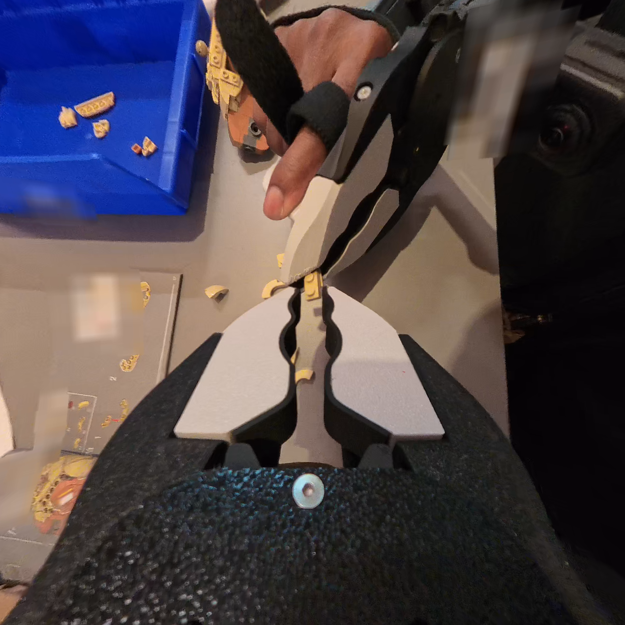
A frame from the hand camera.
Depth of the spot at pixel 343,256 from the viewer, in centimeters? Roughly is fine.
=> 15 cm
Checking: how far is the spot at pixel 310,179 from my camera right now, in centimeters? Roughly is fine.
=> 13 cm
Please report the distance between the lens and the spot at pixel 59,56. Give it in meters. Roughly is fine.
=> 0.30 m
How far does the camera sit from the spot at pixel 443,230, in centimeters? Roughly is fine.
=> 24 cm
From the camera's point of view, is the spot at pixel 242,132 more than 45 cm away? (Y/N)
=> N
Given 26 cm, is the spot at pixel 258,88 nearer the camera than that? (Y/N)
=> Y
